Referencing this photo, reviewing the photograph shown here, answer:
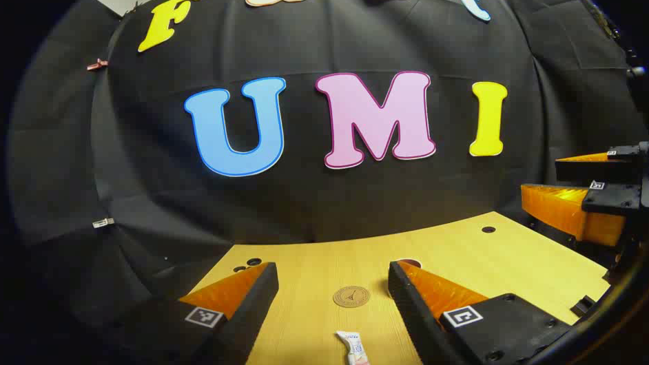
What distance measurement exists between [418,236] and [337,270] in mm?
327

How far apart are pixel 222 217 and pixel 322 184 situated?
376 mm

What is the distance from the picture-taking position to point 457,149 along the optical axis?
0.636 meters

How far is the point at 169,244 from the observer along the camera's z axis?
2.123 ft

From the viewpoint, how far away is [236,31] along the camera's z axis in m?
0.527

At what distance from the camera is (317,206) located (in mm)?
707

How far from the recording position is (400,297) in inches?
4.38

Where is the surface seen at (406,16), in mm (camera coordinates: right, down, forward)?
(273, -629, 498)

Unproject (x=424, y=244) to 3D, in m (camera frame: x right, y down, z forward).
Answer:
(0.332, 0.241, 0.662)

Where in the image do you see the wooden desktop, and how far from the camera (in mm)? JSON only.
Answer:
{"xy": [320, 307], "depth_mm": 448}

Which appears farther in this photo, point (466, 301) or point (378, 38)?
point (378, 38)

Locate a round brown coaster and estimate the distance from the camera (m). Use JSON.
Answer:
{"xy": [351, 296], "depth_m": 0.477}

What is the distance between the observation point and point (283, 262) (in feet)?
2.190

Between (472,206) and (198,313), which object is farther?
(472,206)

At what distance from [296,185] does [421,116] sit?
45.9 centimetres

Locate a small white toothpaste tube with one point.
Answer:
[355,355]

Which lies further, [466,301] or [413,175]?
[413,175]

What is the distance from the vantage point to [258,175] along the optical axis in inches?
25.91

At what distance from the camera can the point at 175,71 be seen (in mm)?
546

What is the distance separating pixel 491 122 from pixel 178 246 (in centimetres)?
125.4
